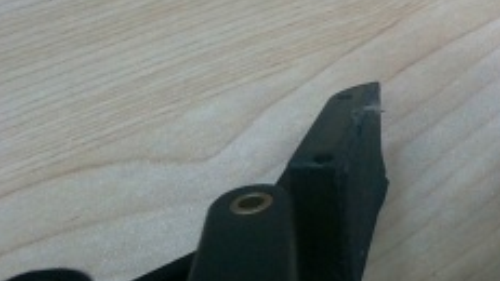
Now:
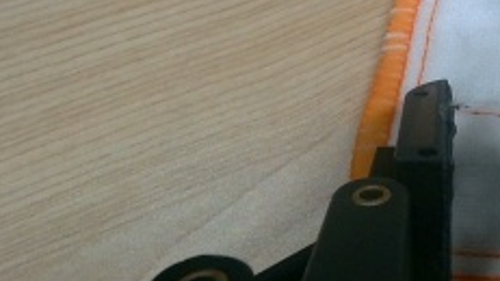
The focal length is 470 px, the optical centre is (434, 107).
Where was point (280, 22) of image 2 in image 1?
out of view
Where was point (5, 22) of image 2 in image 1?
out of view
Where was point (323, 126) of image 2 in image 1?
[390, 16]
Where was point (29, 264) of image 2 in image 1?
[141, 124]
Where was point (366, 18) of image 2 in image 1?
out of view
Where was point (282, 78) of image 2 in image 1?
out of view
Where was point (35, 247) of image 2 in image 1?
[145, 111]
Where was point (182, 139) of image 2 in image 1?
[265, 27]
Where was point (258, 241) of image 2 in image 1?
hidden
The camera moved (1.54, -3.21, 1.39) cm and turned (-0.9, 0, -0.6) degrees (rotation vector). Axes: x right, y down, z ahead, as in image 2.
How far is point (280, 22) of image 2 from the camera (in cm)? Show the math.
Same point in image 1: out of view, so can't triangulate
Depth ≈ 13.0 cm
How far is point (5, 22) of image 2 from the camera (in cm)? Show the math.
Same point in image 1: out of view, so can't triangulate
Depth ≈ 12.8 cm
